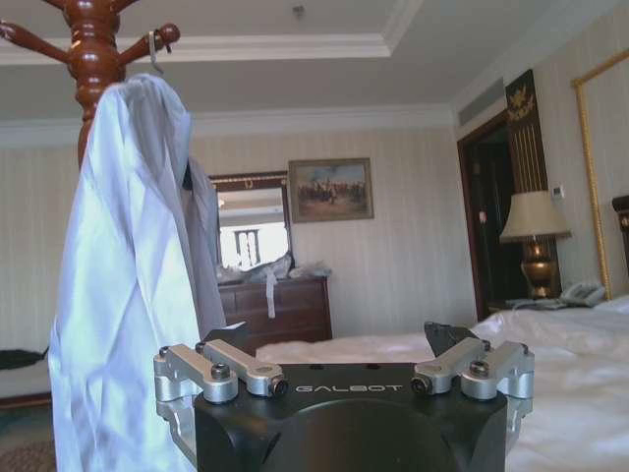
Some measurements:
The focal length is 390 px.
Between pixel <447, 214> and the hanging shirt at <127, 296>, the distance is thirteen feet.
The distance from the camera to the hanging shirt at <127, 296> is one foot.
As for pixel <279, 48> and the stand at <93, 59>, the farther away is pixel <279, 48>.
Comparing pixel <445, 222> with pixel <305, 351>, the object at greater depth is pixel <445, 222>.
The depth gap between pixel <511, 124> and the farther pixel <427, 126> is three feet.
